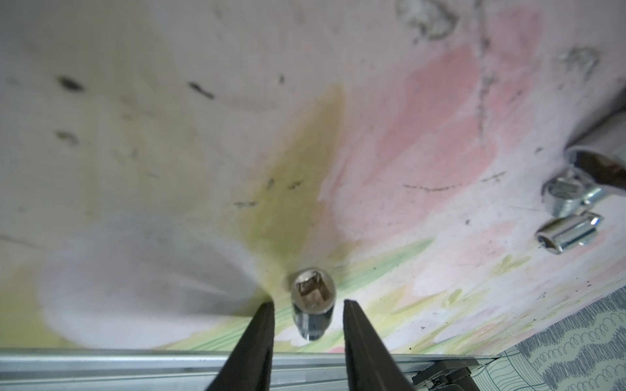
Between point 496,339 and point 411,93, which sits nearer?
point 411,93

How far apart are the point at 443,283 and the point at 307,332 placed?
0.314 ft

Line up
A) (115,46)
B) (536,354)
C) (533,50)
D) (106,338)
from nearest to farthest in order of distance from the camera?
(115,46), (533,50), (106,338), (536,354)

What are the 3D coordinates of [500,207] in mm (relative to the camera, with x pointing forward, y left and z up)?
(98, -85, -7)

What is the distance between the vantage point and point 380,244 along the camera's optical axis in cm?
8.9

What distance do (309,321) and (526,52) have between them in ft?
0.327

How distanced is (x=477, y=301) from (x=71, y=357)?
250 mm

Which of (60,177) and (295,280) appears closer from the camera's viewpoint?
(60,177)

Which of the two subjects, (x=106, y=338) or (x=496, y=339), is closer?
(x=106, y=338)

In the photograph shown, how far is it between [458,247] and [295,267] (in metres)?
0.085

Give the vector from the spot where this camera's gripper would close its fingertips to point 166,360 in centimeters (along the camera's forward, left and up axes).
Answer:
(0.5, 6.5, -2.2)

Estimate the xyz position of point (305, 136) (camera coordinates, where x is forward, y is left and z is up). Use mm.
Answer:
(52, 1, 12)

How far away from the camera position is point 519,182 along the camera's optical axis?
90mm

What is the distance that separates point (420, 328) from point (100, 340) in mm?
205

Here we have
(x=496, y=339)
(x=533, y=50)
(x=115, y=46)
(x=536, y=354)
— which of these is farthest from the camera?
(x=536, y=354)

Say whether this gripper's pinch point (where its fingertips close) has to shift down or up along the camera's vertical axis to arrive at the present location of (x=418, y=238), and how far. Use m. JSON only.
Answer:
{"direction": "up", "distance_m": 0.031}

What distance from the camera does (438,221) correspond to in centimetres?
9.0

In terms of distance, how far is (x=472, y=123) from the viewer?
6.4cm

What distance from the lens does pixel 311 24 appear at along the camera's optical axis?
39 mm

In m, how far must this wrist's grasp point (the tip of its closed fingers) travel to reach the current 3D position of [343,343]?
0.082

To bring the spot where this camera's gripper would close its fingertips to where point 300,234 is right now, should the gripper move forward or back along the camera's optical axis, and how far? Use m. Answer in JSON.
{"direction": "back", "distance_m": 0.024}

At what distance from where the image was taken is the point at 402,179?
0.228 ft

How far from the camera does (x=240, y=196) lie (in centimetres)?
5.6

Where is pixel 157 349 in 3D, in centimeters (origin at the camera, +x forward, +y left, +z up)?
(9.2, 6.3, -6.2)

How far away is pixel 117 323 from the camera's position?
0.073 metres

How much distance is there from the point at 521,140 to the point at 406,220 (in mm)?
45

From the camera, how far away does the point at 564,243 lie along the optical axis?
0.402 ft
